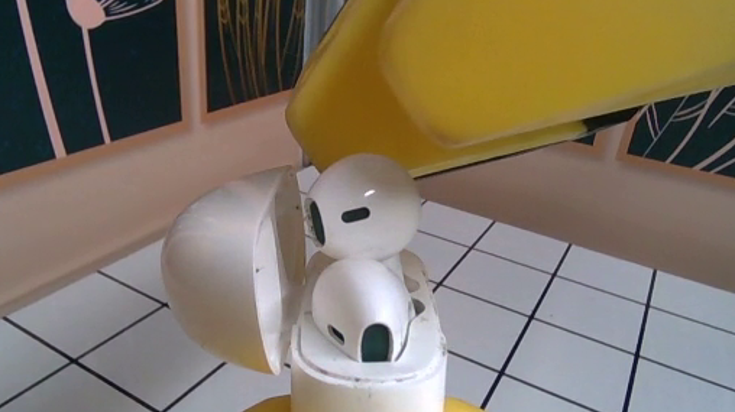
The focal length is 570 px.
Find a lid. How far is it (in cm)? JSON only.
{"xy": [232, 260], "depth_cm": 6.7}
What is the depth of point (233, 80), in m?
0.750
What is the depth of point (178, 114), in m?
0.684
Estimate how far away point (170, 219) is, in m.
0.722
